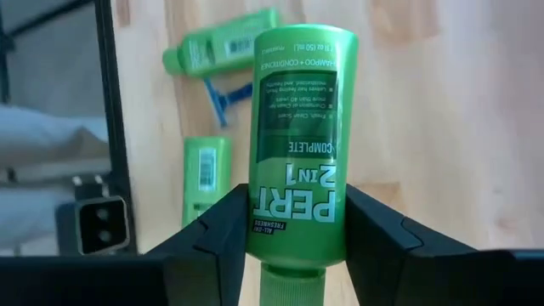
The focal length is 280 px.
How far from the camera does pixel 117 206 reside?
0.241m

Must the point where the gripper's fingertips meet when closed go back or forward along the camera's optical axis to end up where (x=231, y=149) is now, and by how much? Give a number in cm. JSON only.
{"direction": "forward", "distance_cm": 11.8}

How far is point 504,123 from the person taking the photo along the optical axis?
0.556 feet

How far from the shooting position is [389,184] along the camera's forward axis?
0.189 metres

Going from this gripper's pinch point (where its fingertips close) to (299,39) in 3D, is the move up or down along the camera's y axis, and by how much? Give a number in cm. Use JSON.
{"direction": "up", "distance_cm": 5.5}

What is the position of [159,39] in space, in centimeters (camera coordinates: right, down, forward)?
(-10.5, -10.6, 25.6)

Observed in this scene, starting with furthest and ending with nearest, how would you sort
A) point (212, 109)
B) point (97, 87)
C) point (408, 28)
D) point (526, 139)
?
point (97, 87) > point (212, 109) > point (408, 28) > point (526, 139)

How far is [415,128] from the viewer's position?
18.5 cm

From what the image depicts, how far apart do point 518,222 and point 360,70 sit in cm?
13.6

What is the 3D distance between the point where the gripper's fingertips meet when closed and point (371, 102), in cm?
11.8

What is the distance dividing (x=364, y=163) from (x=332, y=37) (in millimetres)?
124

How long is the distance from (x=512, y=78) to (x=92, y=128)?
13.90 inches

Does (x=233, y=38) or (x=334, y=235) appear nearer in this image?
(x=334, y=235)

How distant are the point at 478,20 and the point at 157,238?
296mm

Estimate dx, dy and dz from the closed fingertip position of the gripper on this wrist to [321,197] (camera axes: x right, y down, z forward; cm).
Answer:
(0.5, -0.5, -2.5)

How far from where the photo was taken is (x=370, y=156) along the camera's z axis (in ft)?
0.636

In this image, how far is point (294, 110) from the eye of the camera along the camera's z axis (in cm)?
8.6

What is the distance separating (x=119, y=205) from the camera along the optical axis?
24.2 cm

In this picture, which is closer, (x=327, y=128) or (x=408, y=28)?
(x=327, y=128)

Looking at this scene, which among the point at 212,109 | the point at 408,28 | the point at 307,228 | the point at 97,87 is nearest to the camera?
the point at 307,228

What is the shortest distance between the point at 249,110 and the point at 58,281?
7.75 inches

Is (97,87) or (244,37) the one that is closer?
(244,37)

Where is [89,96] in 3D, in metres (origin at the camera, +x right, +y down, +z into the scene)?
(-0.191, -0.060, 0.287)

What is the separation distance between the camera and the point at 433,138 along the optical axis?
182 millimetres

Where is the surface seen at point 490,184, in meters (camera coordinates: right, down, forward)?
(0.137, 0.019, 0.171)

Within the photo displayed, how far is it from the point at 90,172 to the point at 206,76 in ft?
0.541

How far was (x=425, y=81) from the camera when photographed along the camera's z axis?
0.604 feet
